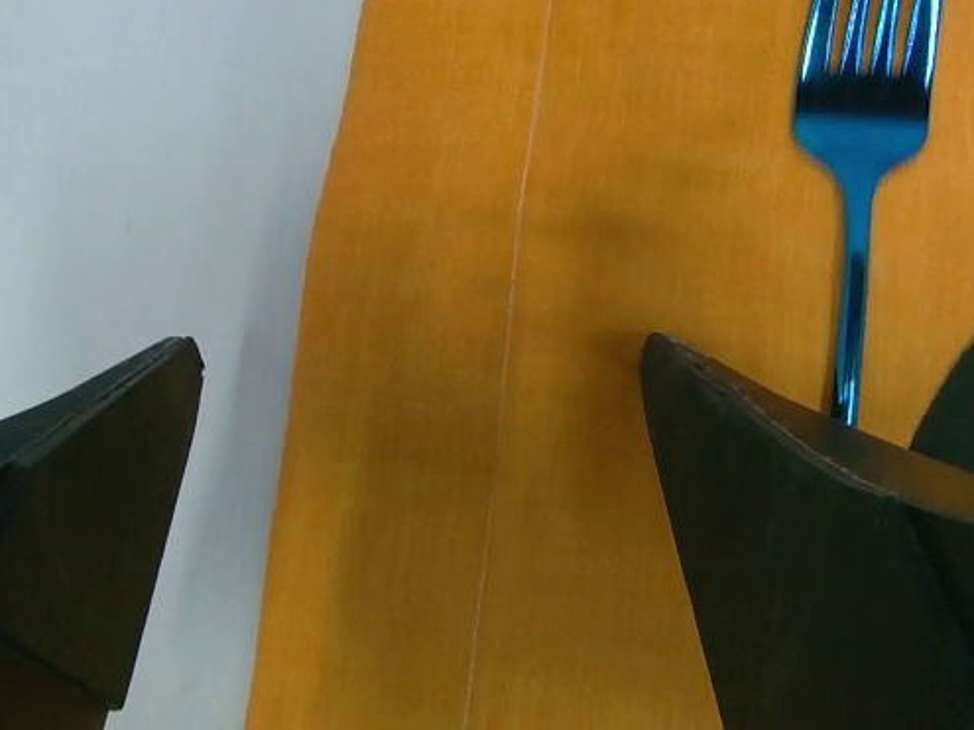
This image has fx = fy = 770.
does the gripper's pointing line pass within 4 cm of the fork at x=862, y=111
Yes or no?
No.
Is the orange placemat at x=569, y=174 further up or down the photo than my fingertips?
Up.
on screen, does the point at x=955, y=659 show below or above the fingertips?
Below.
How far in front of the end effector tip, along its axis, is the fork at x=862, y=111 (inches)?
1.3 in.
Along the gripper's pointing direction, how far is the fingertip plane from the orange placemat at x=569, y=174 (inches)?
1.4 in.
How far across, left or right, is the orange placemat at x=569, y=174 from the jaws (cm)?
Right: 3.2 cm.
